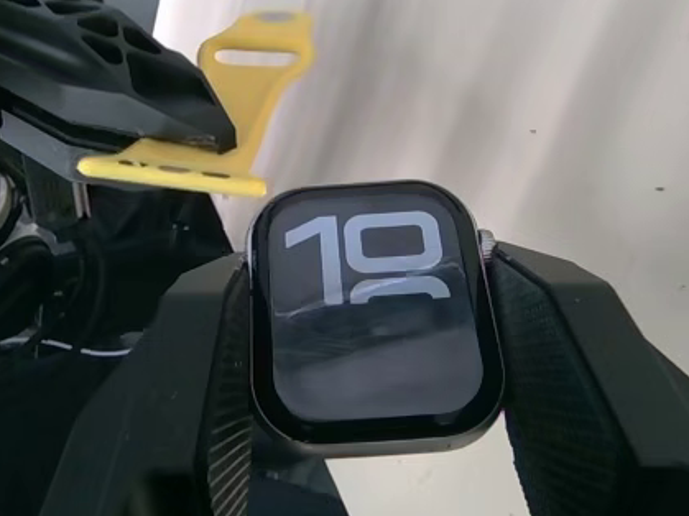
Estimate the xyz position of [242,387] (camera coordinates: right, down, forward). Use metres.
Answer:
(-0.013, 0.016, 0.084)

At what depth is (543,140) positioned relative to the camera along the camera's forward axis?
174 mm

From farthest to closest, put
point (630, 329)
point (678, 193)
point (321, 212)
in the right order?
point (678, 193), point (321, 212), point (630, 329)

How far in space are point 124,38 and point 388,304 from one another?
68 millimetres

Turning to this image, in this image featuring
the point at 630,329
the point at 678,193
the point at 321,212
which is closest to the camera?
the point at 630,329

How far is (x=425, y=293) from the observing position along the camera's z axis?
9.4cm

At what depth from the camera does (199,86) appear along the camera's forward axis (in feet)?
0.377

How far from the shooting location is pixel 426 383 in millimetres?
89

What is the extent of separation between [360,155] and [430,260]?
0.566ft

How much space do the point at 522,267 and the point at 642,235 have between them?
73 millimetres

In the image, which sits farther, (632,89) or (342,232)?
(632,89)

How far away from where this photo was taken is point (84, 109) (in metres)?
0.108

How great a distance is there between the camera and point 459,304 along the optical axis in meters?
0.093

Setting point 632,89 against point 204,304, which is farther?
point 632,89

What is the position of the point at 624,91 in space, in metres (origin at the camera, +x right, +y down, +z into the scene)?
(0.065, -0.039, 0.153)

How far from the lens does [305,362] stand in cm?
9.0

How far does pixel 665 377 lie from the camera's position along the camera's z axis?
2.68 inches

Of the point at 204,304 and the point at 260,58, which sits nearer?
the point at 204,304

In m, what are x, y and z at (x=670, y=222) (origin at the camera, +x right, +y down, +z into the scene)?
(0.069, -0.008, 0.142)

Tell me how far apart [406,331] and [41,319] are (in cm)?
32.3

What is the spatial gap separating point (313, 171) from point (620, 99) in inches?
6.63

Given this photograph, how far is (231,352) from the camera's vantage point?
79 millimetres

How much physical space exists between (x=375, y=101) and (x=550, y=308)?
0.192m
